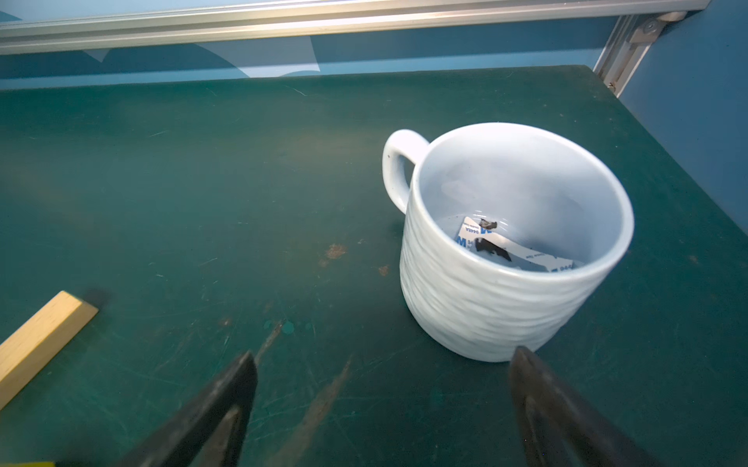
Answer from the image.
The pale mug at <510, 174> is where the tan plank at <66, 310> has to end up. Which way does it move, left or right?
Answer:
Right
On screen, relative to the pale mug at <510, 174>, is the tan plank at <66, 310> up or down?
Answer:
Down
